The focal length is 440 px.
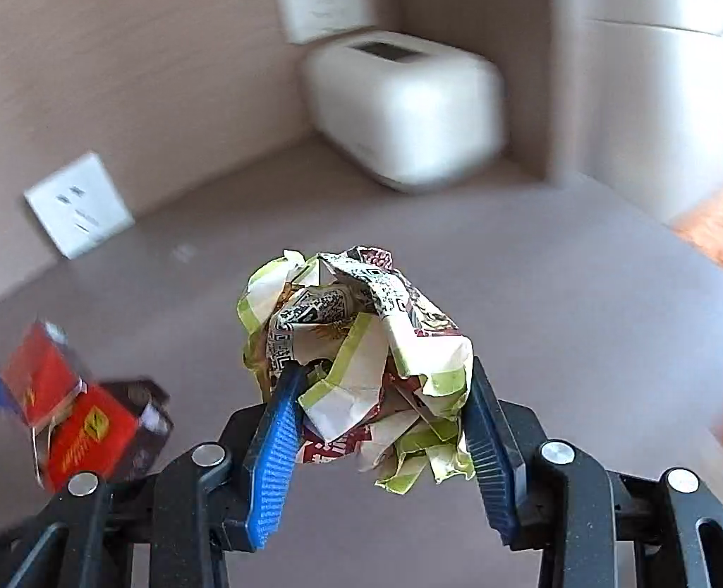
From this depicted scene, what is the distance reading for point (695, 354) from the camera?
18.9 cm

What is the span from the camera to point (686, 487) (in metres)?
0.057

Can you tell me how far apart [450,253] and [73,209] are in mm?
351

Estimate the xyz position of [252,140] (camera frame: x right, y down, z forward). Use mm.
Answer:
(-111, -153, 410)

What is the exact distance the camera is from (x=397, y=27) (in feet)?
1.235

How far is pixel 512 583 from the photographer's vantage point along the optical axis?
14.3 cm

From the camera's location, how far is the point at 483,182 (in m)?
0.323

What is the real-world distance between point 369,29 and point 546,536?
0.443m

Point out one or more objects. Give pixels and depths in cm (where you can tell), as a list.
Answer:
- crumpled paper ball (362, 354): 9.8 cm
- red pack (66, 404)

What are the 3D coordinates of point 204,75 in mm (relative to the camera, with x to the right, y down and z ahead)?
(-148, -199, 346)

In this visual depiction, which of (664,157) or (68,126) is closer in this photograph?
(68,126)

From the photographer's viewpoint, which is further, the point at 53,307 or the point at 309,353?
the point at 53,307

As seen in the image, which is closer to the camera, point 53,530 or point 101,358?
point 53,530

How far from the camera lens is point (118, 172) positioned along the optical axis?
0.363 metres

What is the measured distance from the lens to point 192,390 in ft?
0.795

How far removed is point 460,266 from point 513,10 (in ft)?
0.611

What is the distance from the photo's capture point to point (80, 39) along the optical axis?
0.877 ft

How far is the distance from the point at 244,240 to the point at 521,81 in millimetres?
245
